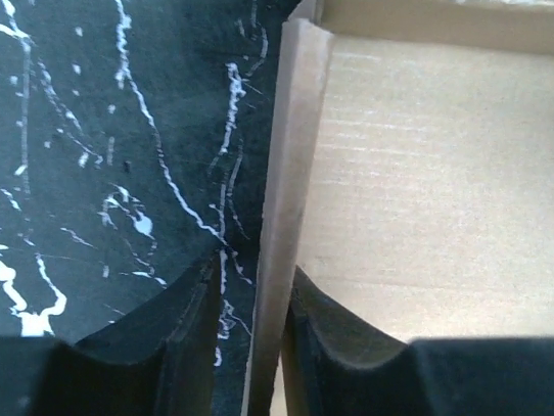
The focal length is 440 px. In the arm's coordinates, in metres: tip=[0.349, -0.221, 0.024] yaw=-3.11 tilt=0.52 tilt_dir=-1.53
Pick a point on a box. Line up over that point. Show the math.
Box: pixel (478, 205)
Going straight down, the gripper lands at: (245, 256)
Gap right in the picture ≈ 0.077 m
Gap up in the picture ≈ 0.021 m
Picture right, in the arm's axes = (cos(yaw), sin(yaw)) = (cos(-3.11), sin(-3.11)) = (-1.000, -0.032)
Picture up, in the arm's axes = (-sin(yaw), cos(yaw)) = (0.032, -1.000)
Move = gap right × picture right + gap up × picture up = 0.077 × (-1.000, -0.032) + 0.021 × (0.032, -1.000) = (-0.076, -0.023) m
Target = tip + move = (0.349, -0.221) + (-0.076, -0.023) = (0.273, -0.244) m
Distance to move = √((-0.076)² + (-0.023)²) = 0.079 m
Already lined up (within 0.02 m)? 0.079 ≥ 0.02, so no
